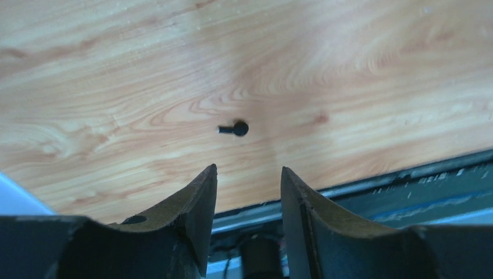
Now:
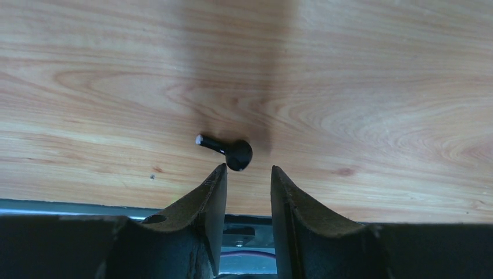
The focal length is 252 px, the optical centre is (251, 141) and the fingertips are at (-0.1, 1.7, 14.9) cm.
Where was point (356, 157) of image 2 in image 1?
[313, 103]
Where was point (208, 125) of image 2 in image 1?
[219, 120]
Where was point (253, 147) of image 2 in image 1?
[248, 123]
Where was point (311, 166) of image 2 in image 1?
[294, 124]
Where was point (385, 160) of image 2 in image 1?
[335, 97]
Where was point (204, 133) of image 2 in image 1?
[220, 125]
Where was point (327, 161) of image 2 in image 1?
[301, 115]
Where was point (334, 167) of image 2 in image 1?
[309, 118]
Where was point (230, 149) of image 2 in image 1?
[234, 129]
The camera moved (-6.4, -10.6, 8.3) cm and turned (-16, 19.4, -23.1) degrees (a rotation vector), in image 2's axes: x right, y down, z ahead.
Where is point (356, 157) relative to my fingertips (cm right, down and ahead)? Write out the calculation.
In image 1: (313, 103)
Lens distortion: small
With the camera's turn undone = (313, 103) rotated by (16, -19.4, 23.1) degrees = (254, 42)
Disparity in y = 42 − 157 = -115 px
Pixels from centre = 42 − 141 = -99 px
Depth = (focal length × move down − pixels from centre × move ahead) ÷ disparity = (252 × (-10.6) − (-99) × 8.3) ÷ (-115) = (-2671.2 − (-821.7)) ÷ (-115) = -1849.5 ÷ (-115) = 16.1 cm
Right of the camera = (x − centre x) × depth ÷ focal length = (356 − 251) × 16.1 ÷ 252 = 6.7 cm
Down from the camera = (y − centre y) × depth ÷ focal length = (157 − 141) × 16.1 ÷ 252 = 1.0 cm
From the fingertips = (right, down, depth) − fingertips = (6.7, 1.0, 16.1) − (-0.1, 1.7, 14.9) = (6.8, -0.7, 1.2) cm
Between the fingers? no
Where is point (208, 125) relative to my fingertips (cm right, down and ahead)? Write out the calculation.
In image 1: (219, 120)
Lens distortion: small
With the camera's turn undone = (219, 120) rotated by (16, -19.4, 23.1) degrees = (150, 8)
Disparity in y = 8 − 125 = -117 px
Pixels from centre = 8 − 141 = -133 px
Depth = (focal length × move down − pixels from centre × move ahead) ÷ disparity = (252 × (-10.6) − (-133) × 8.3) ÷ (-117) = (-2671.2 − (-1103.9)) ÷ (-117) = -1567.3 ÷ (-117) = 13.4 cm
Right of the camera = (x − centre x) × depth ÷ focal length = (208 − 251) × 13.4 ÷ 252 = -2.3 cm
Down from the camera = (y − centre y) × depth ÷ focal length = (125 − 141) × 13.4 ÷ 252 = -0.9 cm
From the fingertips = (right, down, depth) − fingertips = (-2.3, -0.9, 13.4) − (-0.1, 1.7, 14.9) = (-2.2, -2.6, -1.5) cm
Between the fingers? no
